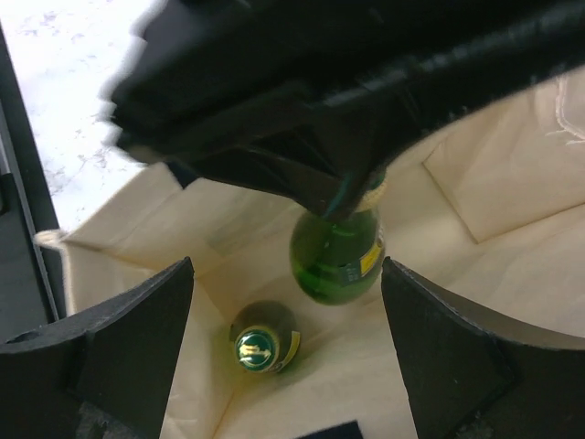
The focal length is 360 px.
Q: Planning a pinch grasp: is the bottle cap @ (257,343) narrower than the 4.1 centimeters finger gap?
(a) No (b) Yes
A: b
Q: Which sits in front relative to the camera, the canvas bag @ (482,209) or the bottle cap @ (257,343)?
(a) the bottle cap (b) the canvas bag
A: a
